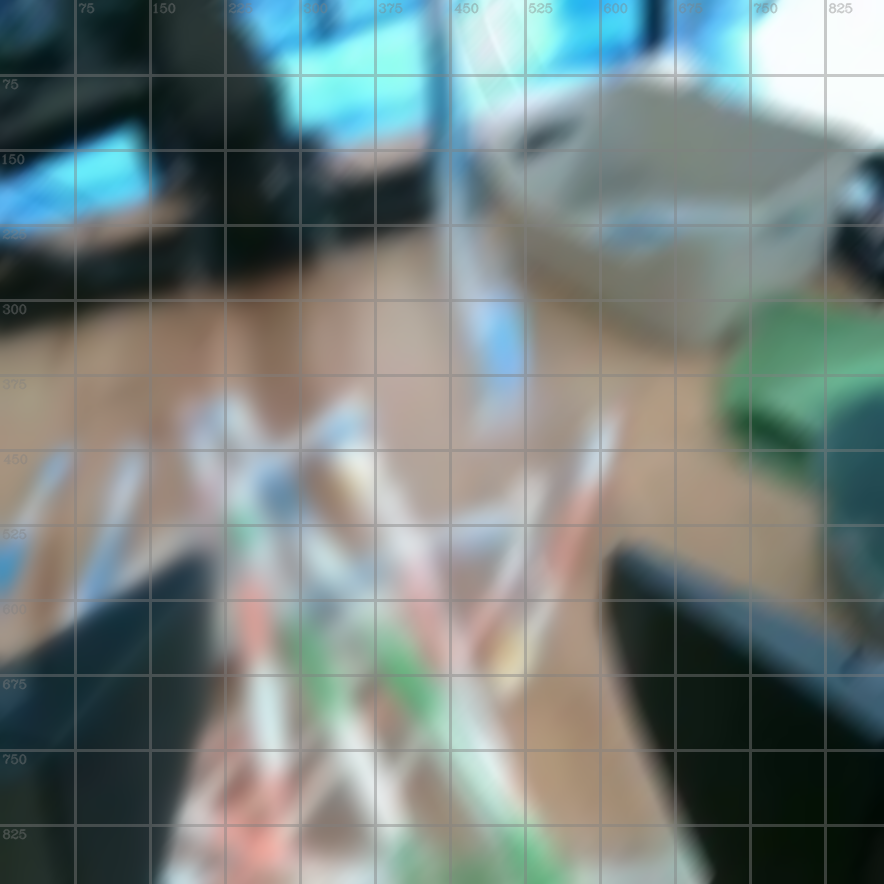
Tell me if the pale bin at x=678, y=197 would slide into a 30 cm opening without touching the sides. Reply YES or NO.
YES

